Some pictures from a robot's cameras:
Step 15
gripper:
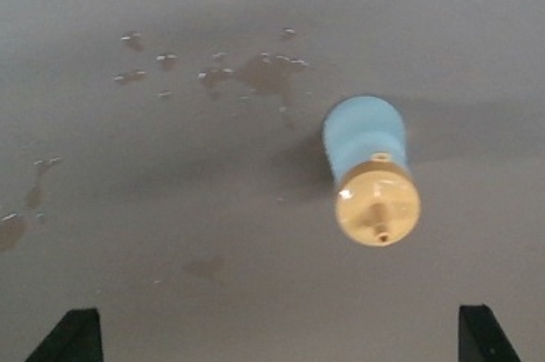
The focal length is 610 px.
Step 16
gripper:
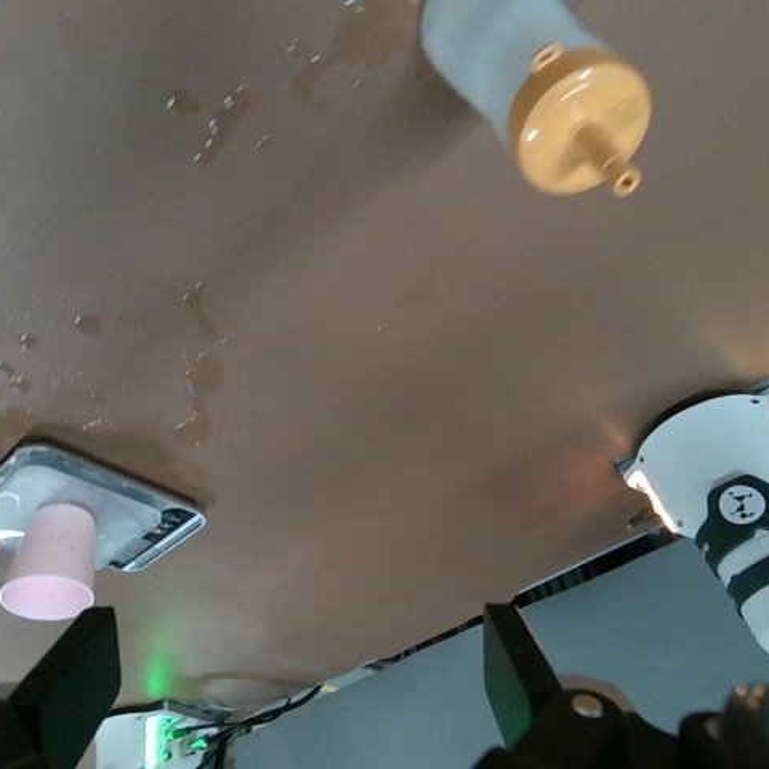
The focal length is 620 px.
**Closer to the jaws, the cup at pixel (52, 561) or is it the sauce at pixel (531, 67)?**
sauce

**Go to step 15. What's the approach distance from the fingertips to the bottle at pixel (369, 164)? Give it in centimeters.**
23.0

